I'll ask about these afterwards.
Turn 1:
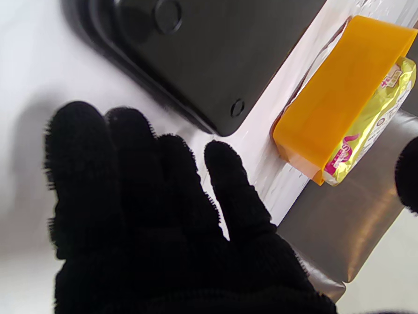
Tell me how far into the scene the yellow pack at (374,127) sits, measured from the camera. That's 24.0 cm.
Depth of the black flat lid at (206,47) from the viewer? It's roughly 10.9 cm from the lens.
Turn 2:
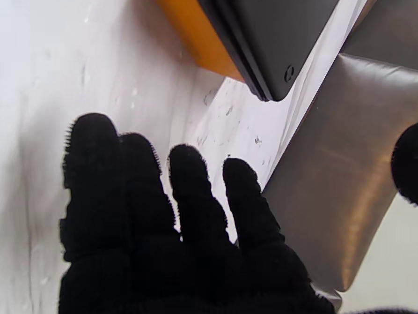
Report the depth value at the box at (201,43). 18.9 cm.
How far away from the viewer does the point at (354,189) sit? 37.9 cm from the camera.
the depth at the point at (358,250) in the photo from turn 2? 35.0 cm, roughly.
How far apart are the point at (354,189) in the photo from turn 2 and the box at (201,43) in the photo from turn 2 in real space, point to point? They're about 32.7 cm apart.
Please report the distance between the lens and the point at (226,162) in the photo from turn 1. Around 11.1 cm.
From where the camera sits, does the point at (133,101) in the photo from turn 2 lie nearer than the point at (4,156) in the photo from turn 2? no
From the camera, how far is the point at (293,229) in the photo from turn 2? Somewhere near 40.3 cm.
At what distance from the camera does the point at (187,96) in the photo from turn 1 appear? Close to 11.5 cm.
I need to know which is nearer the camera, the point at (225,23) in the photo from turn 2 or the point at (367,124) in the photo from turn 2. Going with the point at (225,23) in the photo from turn 2.
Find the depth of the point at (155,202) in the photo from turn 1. 7.8 cm from the camera.
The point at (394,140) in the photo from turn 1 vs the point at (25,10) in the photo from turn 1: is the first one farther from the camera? yes
